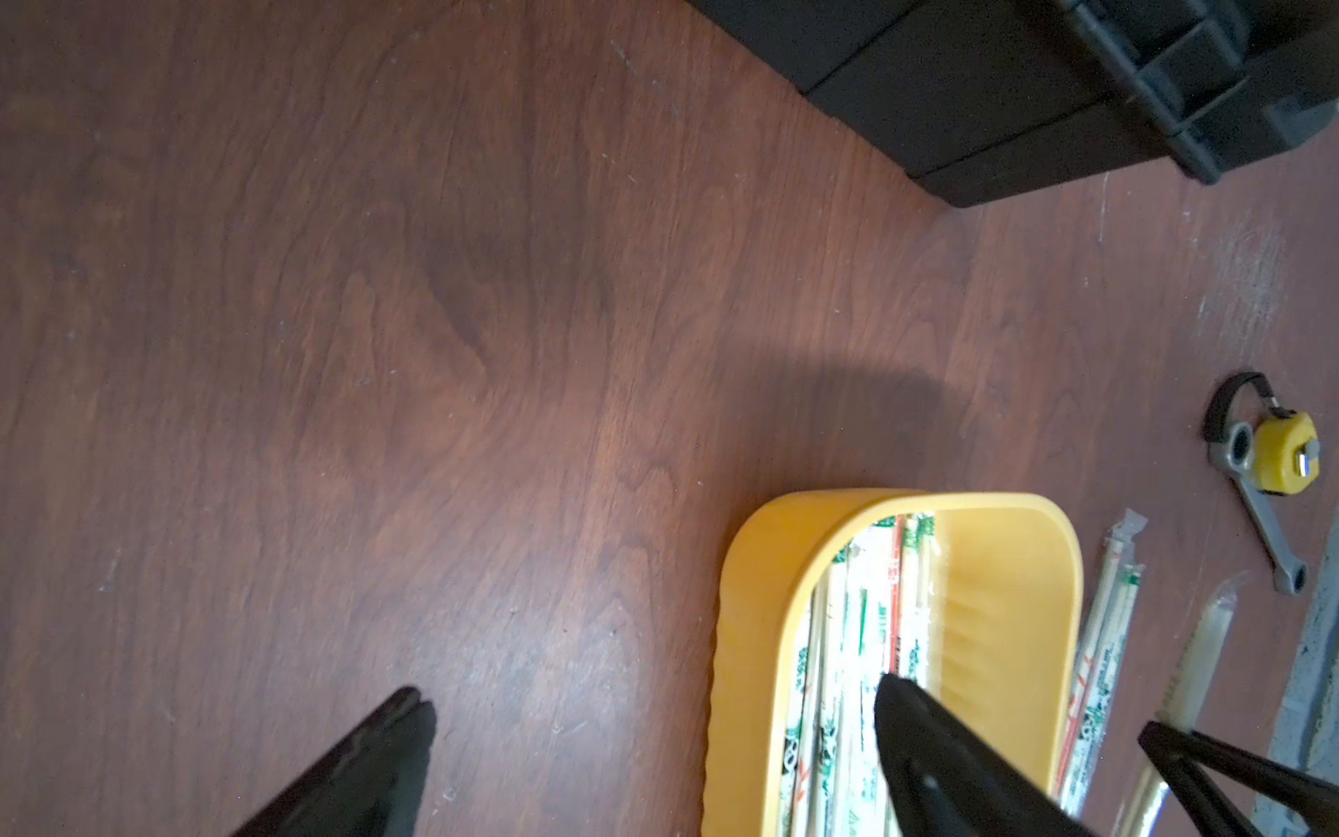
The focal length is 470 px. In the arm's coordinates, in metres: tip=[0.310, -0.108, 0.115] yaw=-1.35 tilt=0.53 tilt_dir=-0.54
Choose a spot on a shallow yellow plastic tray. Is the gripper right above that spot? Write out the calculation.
Shallow yellow plastic tray: pixel (1011, 579)
Spot straight below the gripper: (565, 535)
Error right in the picture ≈ 0.211 m
Error up in the picture ≈ -0.034 m
Picture right, in the arm's axes = (cos(yaw), sin(yaw)) = (cos(-1.35), sin(-1.35)) = (0.219, -0.976)
Picture up, in the arm's axes = (-sin(yaw), cos(yaw)) = (0.976, 0.219)
Move = error right · picture right + error up · picture up = 0.211 · (0.219, -0.976) + (-0.034) · (0.976, 0.219) = (0.013, -0.213) m
New position = tip + move = (0.310, -0.108) + (0.013, -0.213) = (0.323, -0.321) m
Distance to move = √(0.013² + (-0.213)²) = 0.213 m
Lined up (within 0.02 m)? 0.213 ≥ 0.02, so no
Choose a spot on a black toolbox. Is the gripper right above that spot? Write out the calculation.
Black toolbox: pixel (1011, 97)
Spot straight below the gripper: (565, 535)
Error right in the picture ≈ 0.144 m
Error up in the picture ≈ 0.150 m
Picture right, in the arm's axes = (cos(yaw), sin(yaw)) = (cos(-1.35), sin(-1.35)) = (0.219, -0.976)
Picture up, in the arm's axes = (-sin(yaw), cos(yaw)) = (0.976, 0.219)
Move = error right · picture right + error up · picture up = 0.144 · (0.219, -0.976) + 0.150 · (0.976, 0.219) = (0.178, -0.108) m
New position = tip + move = (0.310, -0.108) + (0.178, -0.108) = (0.488, -0.216) m
Distance to move = √(0.178² + (-0.108)²) = 0.208 m
Lined up (within 0.02 m)? 0.208 ≥ 0.02, so no
